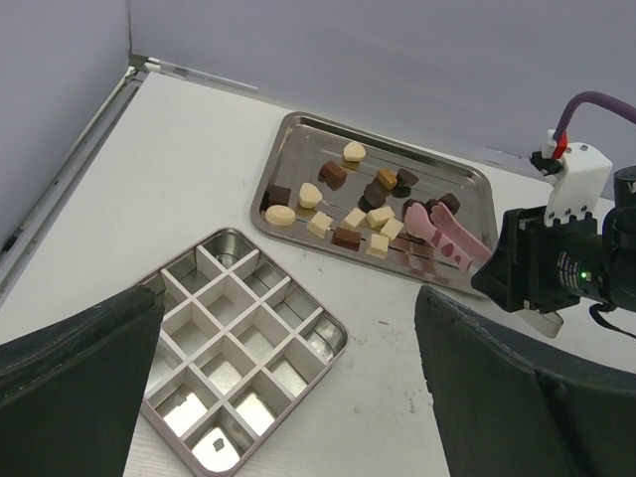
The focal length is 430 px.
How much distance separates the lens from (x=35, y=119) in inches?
19.04

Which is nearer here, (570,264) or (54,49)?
(570,264)

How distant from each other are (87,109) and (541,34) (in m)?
0.656

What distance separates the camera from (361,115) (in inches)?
29.57

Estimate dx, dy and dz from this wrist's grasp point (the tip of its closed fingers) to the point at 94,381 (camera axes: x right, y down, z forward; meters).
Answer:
(-0.041, 0.015, -0.049)

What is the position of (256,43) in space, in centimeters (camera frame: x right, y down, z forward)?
(-9.6, -30.6, 67.1)

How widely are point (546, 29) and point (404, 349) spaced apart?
49.1 cm

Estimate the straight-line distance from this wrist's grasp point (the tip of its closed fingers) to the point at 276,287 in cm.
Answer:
28.3

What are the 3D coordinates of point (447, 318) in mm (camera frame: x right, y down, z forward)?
(35, 22, 117)

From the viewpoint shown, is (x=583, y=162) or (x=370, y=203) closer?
(x=583, y=162)

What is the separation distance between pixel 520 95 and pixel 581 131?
13.0 centimetres

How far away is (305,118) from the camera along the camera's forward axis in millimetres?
687

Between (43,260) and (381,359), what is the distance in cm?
37.8

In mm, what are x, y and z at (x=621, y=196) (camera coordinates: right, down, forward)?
(219, -30, 319)

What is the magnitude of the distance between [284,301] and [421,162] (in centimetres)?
36.8

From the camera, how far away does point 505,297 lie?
0.441 meters

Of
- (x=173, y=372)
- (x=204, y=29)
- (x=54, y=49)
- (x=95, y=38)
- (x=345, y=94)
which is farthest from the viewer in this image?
(x=345, y=94)

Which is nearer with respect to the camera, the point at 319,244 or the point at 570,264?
the point at 570,264

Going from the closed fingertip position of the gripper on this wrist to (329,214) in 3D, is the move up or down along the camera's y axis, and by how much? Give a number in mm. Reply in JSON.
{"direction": "up", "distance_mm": 52}

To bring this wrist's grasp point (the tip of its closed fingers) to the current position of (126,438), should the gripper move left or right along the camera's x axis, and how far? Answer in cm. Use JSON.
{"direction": "left", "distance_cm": 4.2}

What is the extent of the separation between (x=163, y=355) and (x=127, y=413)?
0.948 ft

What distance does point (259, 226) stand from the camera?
0.533 meters

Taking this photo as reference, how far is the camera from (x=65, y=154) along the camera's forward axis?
0.570m

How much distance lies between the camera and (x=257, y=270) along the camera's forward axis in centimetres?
47.5

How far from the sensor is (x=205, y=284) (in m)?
0.445

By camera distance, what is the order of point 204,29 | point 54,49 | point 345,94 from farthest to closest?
point 345,94 > point 204,29 > point 54,49

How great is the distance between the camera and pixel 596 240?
1.192ft
